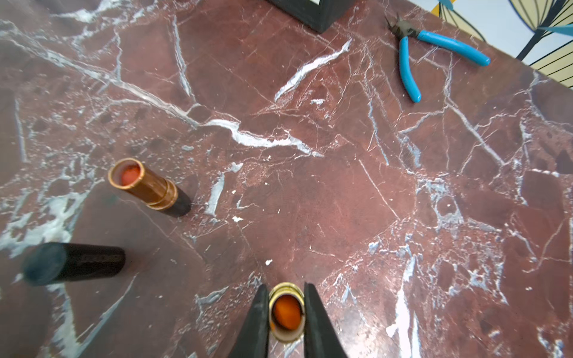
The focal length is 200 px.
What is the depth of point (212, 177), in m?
0.173
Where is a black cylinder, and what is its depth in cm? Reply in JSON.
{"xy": [74, 263], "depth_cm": 11.0}
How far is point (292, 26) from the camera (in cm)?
24.5
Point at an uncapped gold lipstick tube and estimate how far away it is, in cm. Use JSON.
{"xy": [286, 312], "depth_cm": 8.2}
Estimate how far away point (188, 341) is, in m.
0.134
